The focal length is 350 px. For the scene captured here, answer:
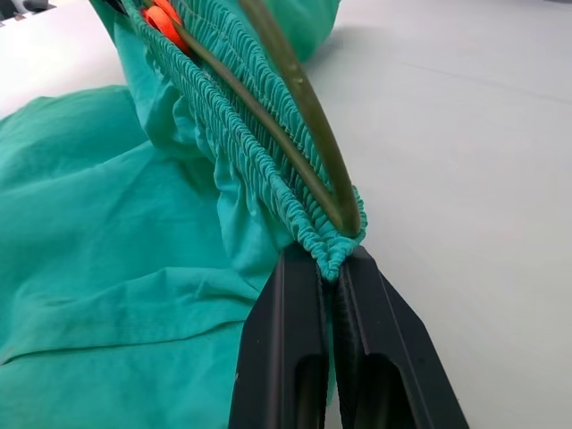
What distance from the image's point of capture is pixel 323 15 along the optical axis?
32.1cm

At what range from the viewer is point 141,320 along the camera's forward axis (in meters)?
0.137

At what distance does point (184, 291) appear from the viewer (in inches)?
5.57

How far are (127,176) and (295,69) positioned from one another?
0.145 m

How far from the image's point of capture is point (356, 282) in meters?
0.071

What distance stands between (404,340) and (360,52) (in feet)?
1.080

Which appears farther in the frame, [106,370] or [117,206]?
[117,206]

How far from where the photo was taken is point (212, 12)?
113 millimetres

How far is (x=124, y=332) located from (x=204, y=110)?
0.089 metres

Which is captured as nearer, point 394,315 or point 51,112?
point 394,315

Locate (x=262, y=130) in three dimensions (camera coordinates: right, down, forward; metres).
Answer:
(-0.005, -0.024, 0.101)

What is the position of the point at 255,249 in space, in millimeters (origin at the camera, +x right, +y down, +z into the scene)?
(-9, 12, 116)

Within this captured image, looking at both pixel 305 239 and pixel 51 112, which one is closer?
pixel 305 239

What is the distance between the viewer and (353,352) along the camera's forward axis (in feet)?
0.207

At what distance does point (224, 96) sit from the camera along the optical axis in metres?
0.114

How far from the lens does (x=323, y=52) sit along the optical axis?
337 millimetres

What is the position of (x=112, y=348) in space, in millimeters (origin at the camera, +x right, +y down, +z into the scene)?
(-64, 51, 132)

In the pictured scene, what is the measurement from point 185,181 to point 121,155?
0.164 feet

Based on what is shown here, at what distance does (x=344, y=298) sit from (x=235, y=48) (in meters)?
0.081

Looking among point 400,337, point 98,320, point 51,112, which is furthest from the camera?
point 51,112

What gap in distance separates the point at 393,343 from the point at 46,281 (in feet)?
0.522

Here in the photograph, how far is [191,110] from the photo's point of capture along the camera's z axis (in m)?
0.142

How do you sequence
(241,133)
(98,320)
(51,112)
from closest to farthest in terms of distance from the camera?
1. (241,133)
2. (98,320)
3. (51,112)
